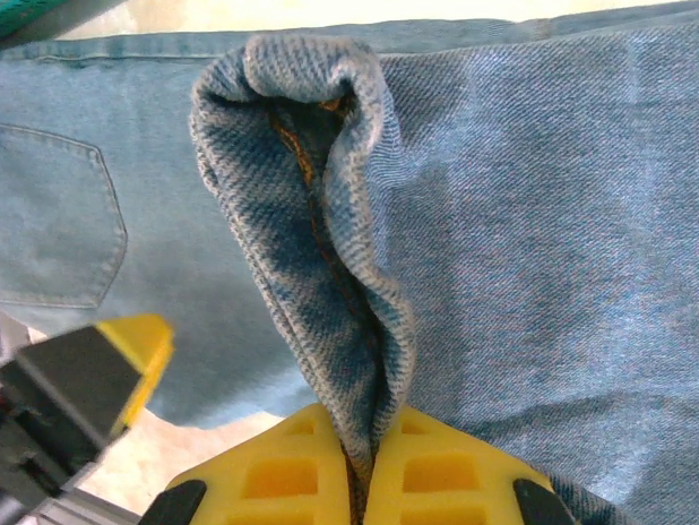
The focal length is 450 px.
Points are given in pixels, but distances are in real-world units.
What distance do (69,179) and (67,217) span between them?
3.4cm

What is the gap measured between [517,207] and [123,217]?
32.7 centimetres

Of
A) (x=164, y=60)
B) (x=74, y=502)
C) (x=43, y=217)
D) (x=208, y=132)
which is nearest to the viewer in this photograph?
(x=208, y=132)

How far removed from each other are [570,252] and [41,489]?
0.838 ft

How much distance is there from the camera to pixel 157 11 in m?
0.325

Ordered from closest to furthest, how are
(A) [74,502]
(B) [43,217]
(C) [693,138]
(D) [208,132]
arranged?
(D) [208,132]
(C) [693,138]
(B) [43,217]
(A) [74,502]

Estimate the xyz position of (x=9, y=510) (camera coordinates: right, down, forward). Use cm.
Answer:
(-16.2, 11.9, 20.9)

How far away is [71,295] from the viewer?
0.389 m

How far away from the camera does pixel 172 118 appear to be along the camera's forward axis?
0.335 m

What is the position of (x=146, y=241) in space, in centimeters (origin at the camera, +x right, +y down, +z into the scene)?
(-17.1, -1.8, 37.2)

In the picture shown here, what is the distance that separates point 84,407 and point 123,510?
367 mm

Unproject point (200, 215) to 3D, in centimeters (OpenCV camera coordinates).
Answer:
(-11.4, -3.6, 33.9)

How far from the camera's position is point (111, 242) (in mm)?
381

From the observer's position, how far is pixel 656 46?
166 millimetres

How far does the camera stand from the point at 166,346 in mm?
246

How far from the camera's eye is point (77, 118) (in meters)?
0.361

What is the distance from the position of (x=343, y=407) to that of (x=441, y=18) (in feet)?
0.727

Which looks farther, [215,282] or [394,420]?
[215,282]

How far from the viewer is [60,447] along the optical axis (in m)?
0.202

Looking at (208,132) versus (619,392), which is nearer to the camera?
(208,132)

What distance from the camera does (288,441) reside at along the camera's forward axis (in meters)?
0.076

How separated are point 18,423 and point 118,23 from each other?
0.997 ft
